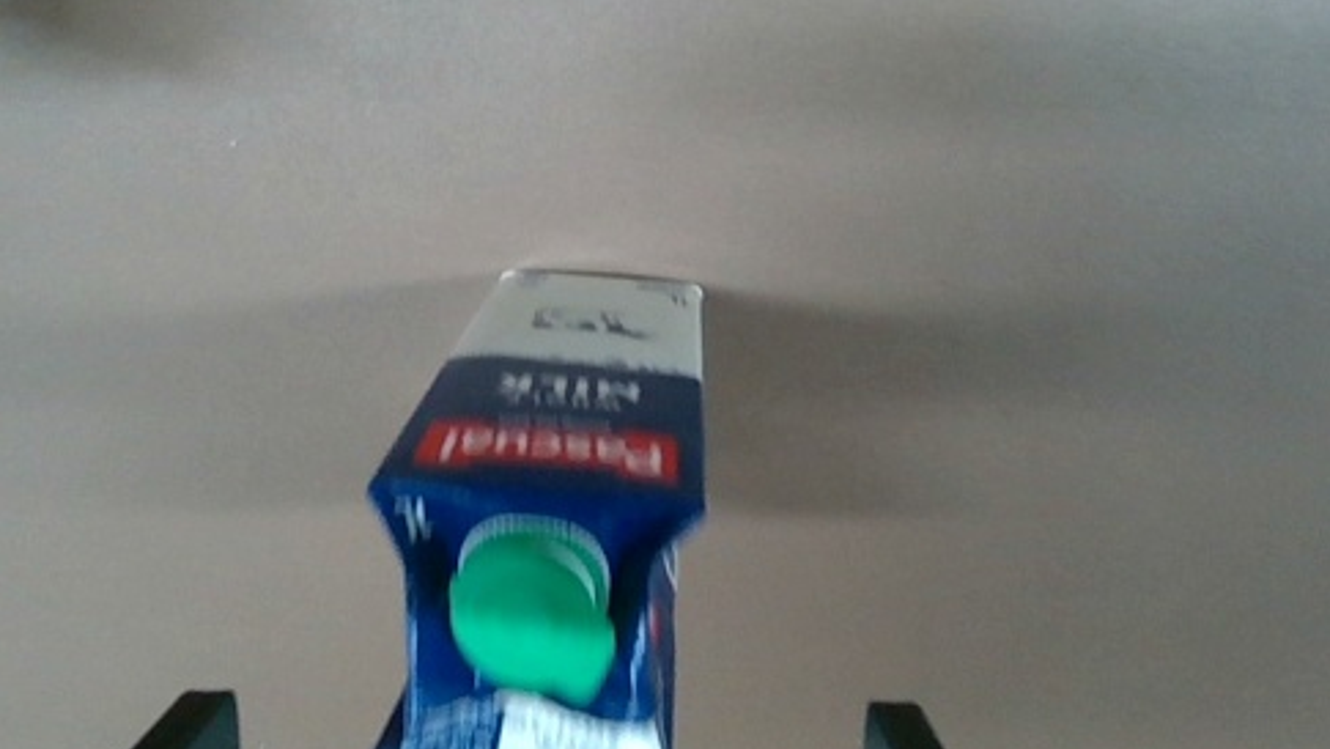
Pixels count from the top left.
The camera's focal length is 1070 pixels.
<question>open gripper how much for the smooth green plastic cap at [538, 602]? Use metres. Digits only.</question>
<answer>0.031</answer>
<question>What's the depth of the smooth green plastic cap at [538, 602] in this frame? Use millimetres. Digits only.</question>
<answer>210</answer>
